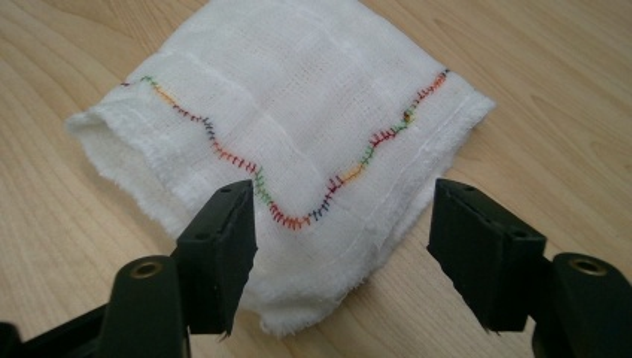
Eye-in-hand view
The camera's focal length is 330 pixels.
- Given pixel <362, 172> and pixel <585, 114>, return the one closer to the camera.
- pixel <362, 172>
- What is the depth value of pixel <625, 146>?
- approximately 0.176 m
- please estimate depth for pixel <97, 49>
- approximately 0.174 m
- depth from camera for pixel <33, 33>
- approximately 0.175 m
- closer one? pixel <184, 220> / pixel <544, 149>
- pixel <184, 220>
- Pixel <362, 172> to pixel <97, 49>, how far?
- approximately 0.157 m
